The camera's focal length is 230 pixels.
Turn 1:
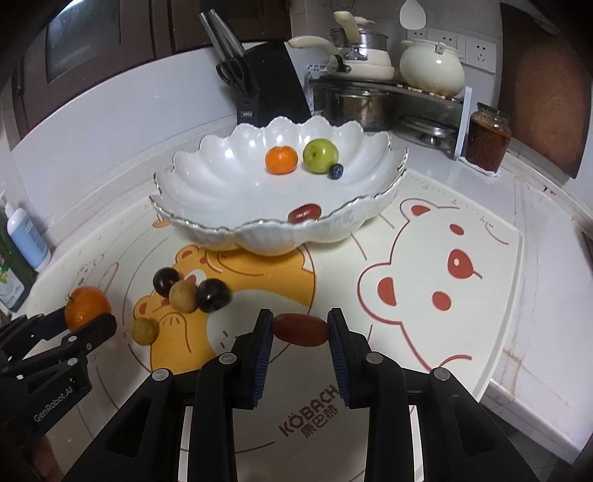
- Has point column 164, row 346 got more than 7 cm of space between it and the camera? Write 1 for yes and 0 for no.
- 1
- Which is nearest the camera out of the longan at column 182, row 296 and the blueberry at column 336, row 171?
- the longan
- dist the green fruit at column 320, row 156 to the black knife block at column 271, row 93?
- around 22.8 cm
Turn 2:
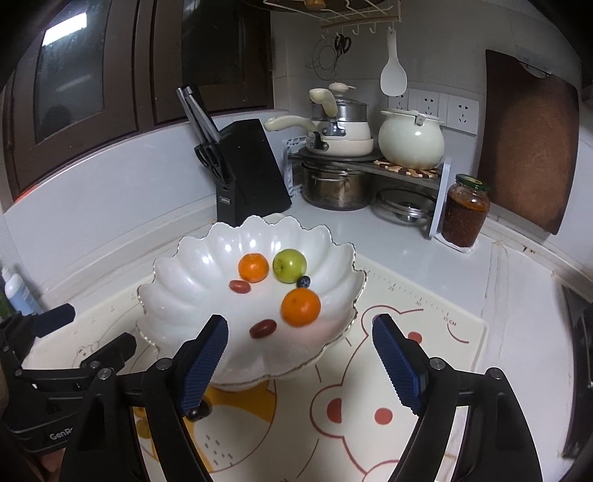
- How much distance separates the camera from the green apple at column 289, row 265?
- around 31.3 cm
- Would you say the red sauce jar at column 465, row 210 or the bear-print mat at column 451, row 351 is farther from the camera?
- the red sauce jar
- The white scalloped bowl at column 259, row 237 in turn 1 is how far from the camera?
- around 14.3 cm
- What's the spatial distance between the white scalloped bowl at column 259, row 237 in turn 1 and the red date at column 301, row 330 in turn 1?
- around 6.4 cm
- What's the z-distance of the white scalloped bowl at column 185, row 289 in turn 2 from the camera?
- around 30.8 cm
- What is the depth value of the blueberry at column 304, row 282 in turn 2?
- around 31.3 cm
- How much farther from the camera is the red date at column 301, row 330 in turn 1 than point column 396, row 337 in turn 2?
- 2.2 cm
